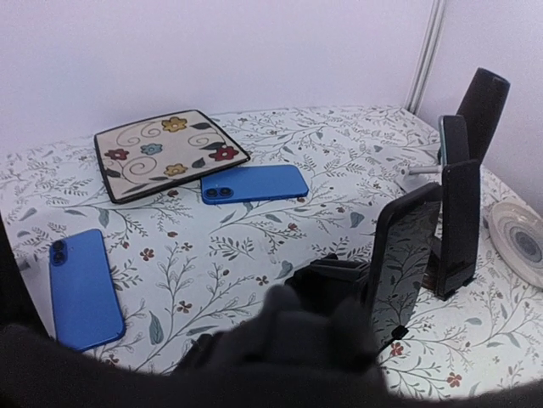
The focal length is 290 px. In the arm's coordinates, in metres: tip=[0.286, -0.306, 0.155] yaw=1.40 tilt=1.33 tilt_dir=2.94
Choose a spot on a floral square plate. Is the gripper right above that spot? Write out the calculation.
Floral square plate: pixel (148, 156)
Where the gripper would land: below the picture
Offset right in the picture ≈ -0.173 m
Offset up in the picture ≈ 0.329 m
Picture right, in the arm's axes = (cos(yaw), sin(yaw)) = (cos(1.40), sin(1.40)) = (0.170, 0.985)
Picture up, in the arm's axes = (-sin(yaw), cos(yaw)) = (-0.985, 0.170)
Move = offset right × picture right + offset up × picture up = -0.173 × (0.170, 0.985) + 0.329 × (-0.985, 0.170) = (-0.353, -0.114) m
New position = tip + move = (0.286, -0.306) + (-0.353, -0.114) = (-0.067, -0.420) m
Length of the move = √((-0.353)² + (-0.114)²) = 0.371 m
Lined up (within 0.02 m)? 0.371 ≥ 0.02, so no
